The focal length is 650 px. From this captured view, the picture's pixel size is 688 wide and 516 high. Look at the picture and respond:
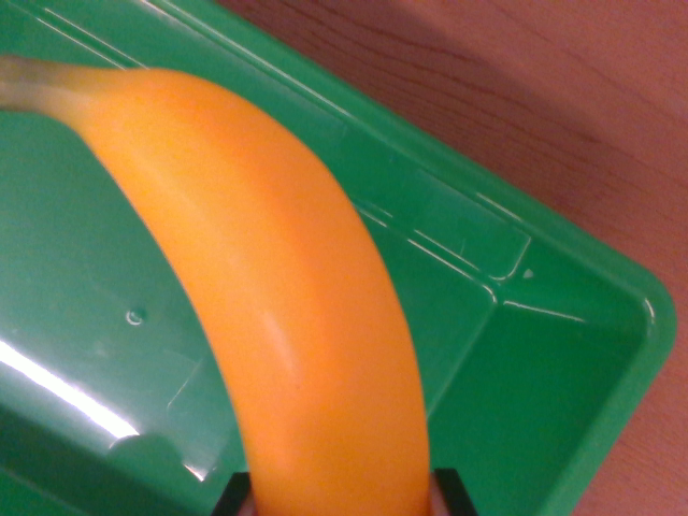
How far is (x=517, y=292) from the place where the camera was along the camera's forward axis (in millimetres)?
362

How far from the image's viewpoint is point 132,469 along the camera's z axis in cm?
37.8

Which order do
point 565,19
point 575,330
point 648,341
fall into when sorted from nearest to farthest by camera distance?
point 648,341, point 575,330, point 565,19

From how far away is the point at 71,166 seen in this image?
363mm

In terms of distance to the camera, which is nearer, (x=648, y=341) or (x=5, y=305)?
(x=648, y=341)

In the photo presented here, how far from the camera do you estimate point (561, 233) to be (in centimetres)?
24.0

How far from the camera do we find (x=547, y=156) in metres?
0.372

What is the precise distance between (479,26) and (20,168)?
26.3 cm

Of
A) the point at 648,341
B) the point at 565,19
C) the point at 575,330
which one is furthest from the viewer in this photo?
the point at 565,19

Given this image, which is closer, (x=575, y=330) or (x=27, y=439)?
(x=575, y=330)

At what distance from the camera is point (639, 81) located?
0.368 m

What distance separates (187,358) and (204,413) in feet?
0.109

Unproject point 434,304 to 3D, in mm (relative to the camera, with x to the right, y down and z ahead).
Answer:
(49, 23, 375)

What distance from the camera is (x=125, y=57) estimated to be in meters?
0.357

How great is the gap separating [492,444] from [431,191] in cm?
14.0

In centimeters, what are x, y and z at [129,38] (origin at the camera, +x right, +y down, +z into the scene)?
(-11.8, -12.2, 35.6)

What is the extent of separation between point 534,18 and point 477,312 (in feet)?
0.541

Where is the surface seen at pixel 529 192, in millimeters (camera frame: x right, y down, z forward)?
(103, -41, 374)

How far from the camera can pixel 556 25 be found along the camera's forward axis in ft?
1.194

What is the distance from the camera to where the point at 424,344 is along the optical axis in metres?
0.377

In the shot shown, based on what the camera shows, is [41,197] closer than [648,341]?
No

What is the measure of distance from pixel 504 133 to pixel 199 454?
25.1cm
